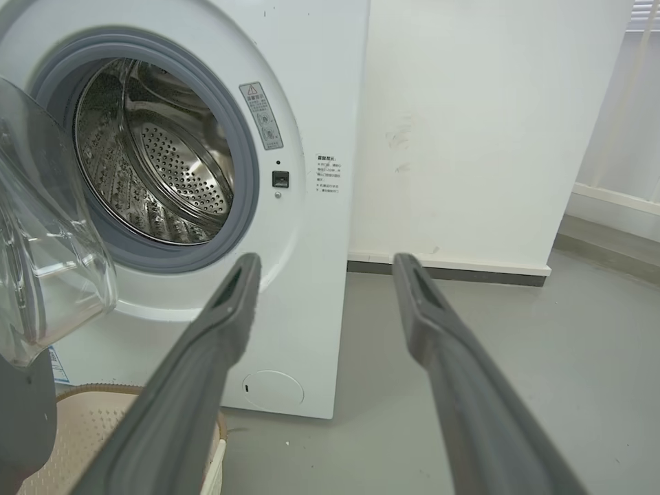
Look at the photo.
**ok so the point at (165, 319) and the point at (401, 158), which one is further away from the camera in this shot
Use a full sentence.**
Of the point at (165, 319) and the point at (401, 158), the camera is farther from the point at (401, 158).

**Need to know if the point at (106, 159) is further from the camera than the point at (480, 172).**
No.

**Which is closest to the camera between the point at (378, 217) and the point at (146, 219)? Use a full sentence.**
Between the point at (378, 217) and the point at (146, 219), the one more in the foreground is the point at (146, 219).

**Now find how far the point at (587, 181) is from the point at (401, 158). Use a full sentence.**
The segment joining the point at (401, 158) and the point at (587, 181) has a length of 105.2 centimeters.

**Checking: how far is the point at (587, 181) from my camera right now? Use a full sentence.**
The z-distance from the camera to the point at (587, 181) is 150.8 centimeters.

